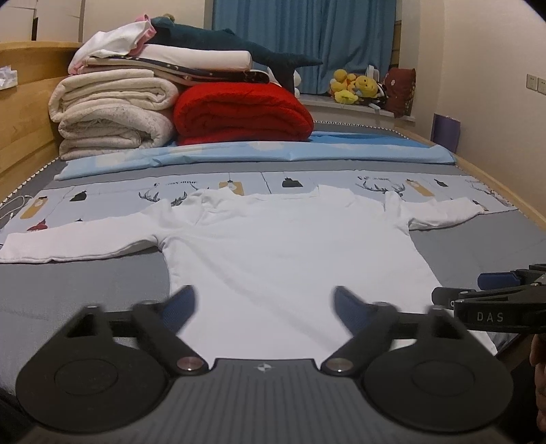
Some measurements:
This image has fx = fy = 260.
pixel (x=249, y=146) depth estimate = 91 centimeters
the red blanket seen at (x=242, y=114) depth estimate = 92 centimeters
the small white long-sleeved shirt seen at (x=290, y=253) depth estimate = 43 centimeters
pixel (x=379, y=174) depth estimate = 81 centimeters
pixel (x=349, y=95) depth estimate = 144 centimeters
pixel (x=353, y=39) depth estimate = 177 centimeters
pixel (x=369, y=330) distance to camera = 8 centimeters
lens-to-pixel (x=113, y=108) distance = 79 centimeters
